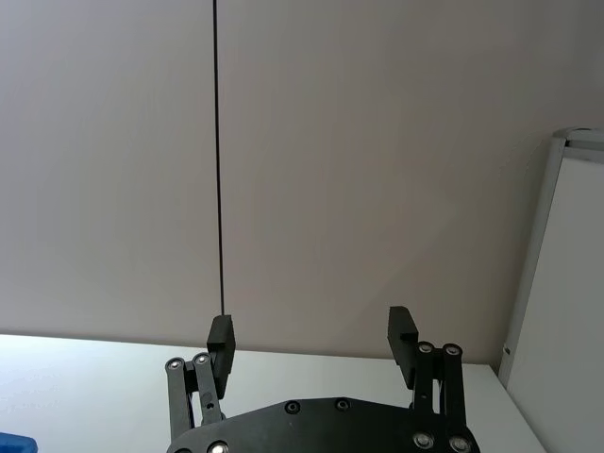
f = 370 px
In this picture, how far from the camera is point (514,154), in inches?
18.9 inches or so.
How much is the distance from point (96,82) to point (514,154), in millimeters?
Close to 558 millimeters.
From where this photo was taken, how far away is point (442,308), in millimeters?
Estimated at 561 millimeters.
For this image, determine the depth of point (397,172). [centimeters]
50.1 centimeters, roughly.
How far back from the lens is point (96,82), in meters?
Point (96,82) sits about 0.489 meters away.
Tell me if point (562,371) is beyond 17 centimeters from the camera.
yes
